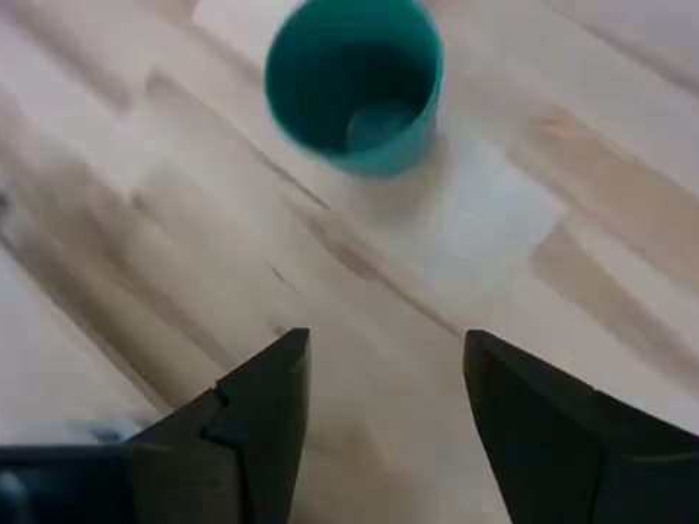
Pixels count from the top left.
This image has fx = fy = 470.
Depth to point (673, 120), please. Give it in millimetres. It's 264 mm away.
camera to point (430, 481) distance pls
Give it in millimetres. About 287 mm from the camera.
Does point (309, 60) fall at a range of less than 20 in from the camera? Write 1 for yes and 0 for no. 1
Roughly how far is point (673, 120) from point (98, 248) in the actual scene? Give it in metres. Somewhere around 0.381 m.
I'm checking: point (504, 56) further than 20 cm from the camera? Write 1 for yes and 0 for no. 1
